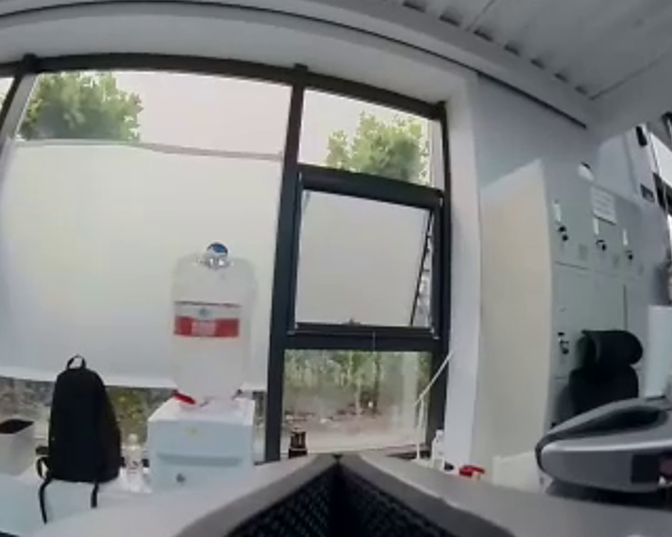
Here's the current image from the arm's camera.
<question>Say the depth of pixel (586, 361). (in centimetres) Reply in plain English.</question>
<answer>In camera coordinates, pixel (586, 361) has a depth of 105.8 cm.</answer>
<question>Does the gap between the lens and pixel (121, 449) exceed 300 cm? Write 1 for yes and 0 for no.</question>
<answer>0</answer>
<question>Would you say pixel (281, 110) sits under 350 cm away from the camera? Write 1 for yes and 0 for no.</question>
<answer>1</answer>
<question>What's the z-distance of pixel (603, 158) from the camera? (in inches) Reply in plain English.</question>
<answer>Pixel (603, 158) lies at roughly 84.1 in from the camera.</answer>
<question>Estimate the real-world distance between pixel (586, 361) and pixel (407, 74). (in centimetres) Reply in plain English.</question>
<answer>As the crow flies, pixel (586, 361) to pixel (407, 74) is 181.0 cm.</answer>
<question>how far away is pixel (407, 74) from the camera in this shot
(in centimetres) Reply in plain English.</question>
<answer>Pixel (407, 74) sits 178.6 cm from the camera.</answer>
